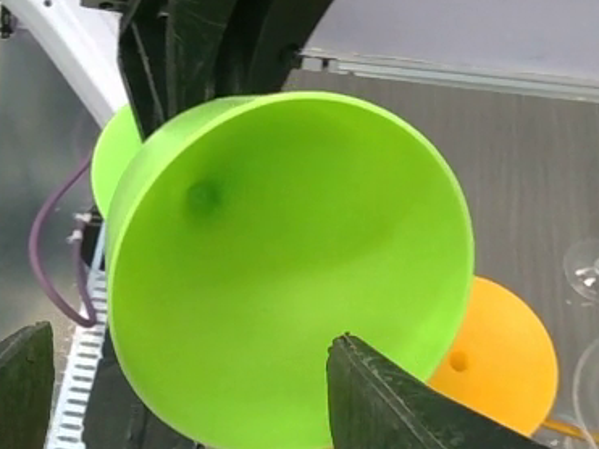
* **distance camera to the spot at pixel (514, 207):** 737 mm
* **viewer distance to the spot at pixel (417, 249):** 173 mm
* **the spot at pixel (231, 91) depth beyond the spot at pixel (178, 2):** 34 mm
* **the spot at pixel (4, 73) z distance from camera:** 760 mm
